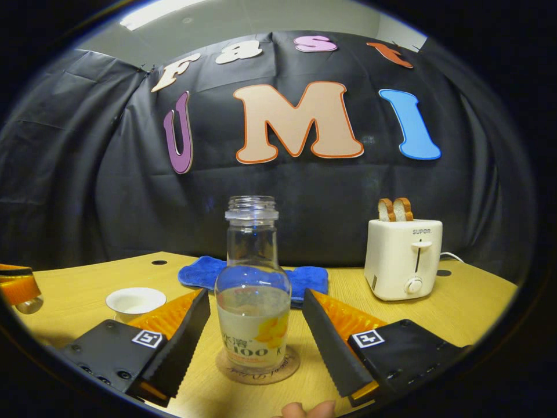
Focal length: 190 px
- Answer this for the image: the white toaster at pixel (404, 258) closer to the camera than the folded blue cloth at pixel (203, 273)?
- yes
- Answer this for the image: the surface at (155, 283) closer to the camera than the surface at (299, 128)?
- yes
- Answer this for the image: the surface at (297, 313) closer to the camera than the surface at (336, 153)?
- yes
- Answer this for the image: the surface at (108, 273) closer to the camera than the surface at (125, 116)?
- yes
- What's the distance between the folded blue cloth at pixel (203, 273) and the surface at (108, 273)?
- 0.325 metres
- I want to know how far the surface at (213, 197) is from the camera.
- 0.577 metres
